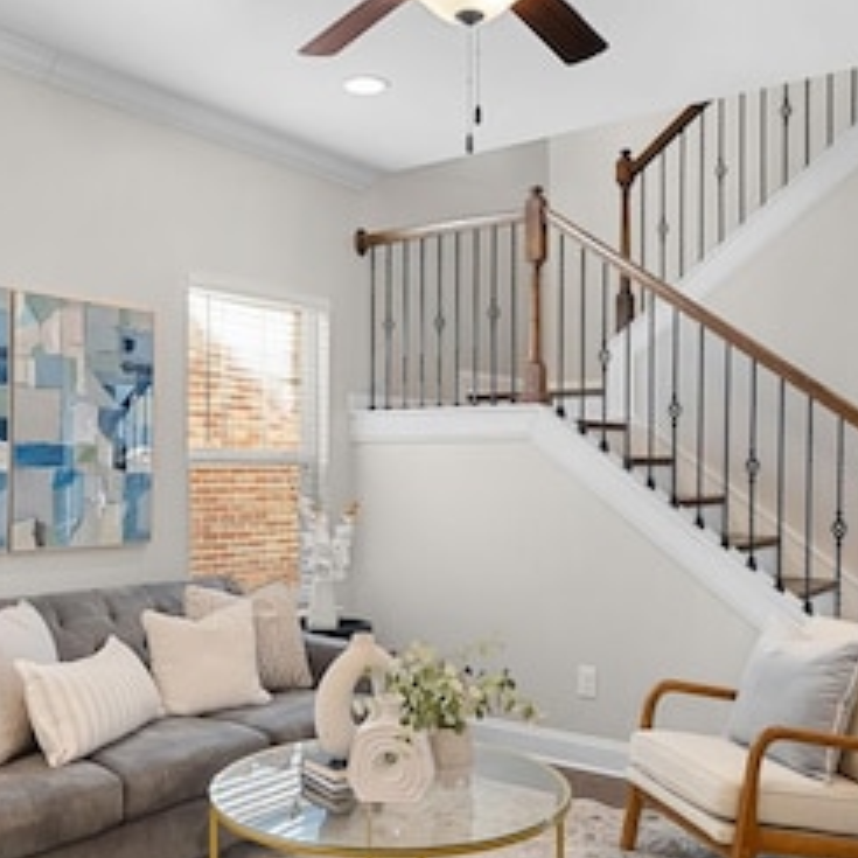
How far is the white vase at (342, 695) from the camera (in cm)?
308.8
